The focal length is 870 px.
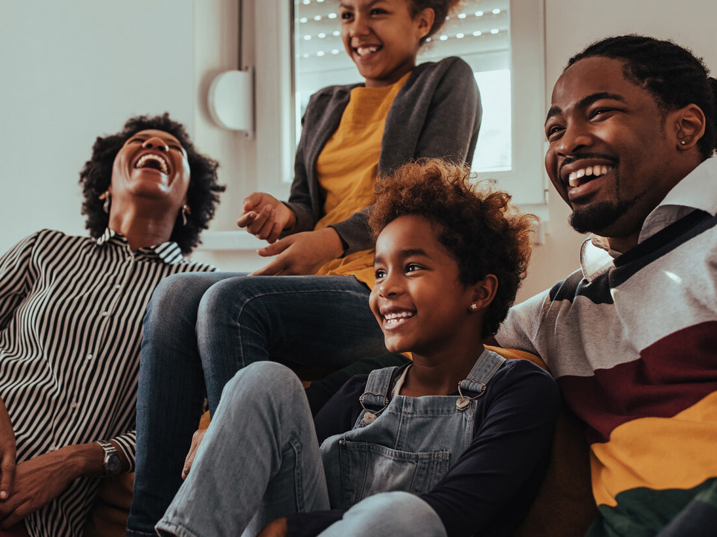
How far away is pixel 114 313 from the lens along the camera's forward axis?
1780 millimetres

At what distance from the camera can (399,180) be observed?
1.46m

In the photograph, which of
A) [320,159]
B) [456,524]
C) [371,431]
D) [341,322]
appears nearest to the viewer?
[456,524]

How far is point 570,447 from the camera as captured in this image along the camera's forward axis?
1295 millimetres

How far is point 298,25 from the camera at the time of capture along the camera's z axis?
2709mm

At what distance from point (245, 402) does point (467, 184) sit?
532 mm

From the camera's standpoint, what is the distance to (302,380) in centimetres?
169

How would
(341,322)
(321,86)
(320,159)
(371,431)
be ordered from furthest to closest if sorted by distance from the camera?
(321,86) → (320,159) → (341,322) → (371,431)

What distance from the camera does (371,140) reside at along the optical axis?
6.43 ft

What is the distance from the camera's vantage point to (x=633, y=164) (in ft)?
4.18

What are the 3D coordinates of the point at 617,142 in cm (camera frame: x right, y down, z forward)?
(36, -18, 127)

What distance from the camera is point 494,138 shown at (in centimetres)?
243

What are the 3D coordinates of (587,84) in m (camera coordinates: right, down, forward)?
(0.33, -0.27, 1.31)

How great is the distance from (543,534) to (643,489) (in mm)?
226

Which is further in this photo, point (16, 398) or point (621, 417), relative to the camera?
point (16, 398)

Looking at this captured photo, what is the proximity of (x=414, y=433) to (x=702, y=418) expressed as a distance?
0.39 meters

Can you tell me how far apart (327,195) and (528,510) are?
95cm

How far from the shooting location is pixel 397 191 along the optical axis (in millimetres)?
1444

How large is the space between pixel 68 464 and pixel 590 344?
0.95 metres

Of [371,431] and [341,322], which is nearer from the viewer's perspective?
[371,431]

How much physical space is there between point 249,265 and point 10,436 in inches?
45.4

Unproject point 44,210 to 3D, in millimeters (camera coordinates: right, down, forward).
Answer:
(-1065, -196, 2875)

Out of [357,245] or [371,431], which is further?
[357,245]
